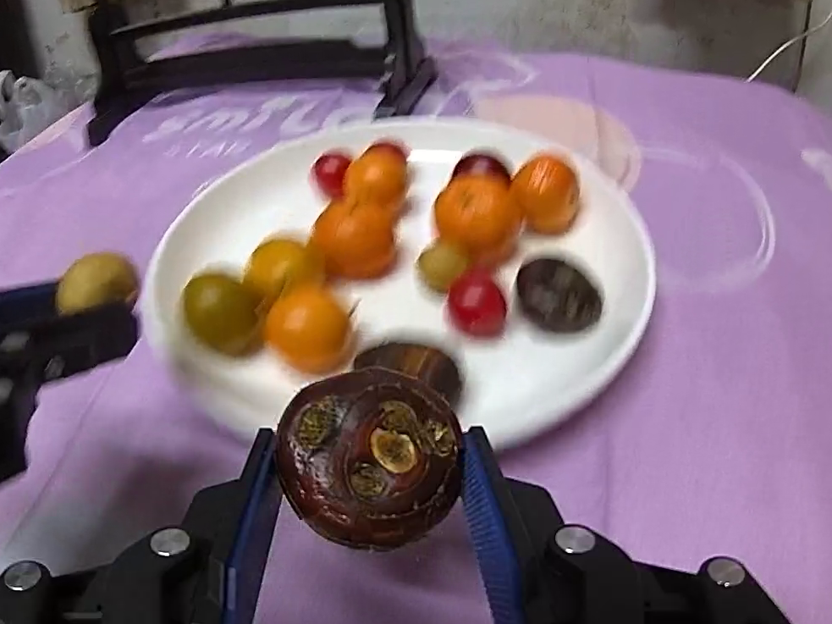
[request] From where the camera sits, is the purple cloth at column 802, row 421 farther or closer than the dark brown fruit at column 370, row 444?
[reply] farther
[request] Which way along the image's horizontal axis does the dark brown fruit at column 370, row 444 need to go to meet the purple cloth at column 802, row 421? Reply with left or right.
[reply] right
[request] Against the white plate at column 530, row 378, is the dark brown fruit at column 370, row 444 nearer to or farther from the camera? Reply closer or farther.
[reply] closer
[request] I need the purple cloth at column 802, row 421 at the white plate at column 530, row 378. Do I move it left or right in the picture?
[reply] left
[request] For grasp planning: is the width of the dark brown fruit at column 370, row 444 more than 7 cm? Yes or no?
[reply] No
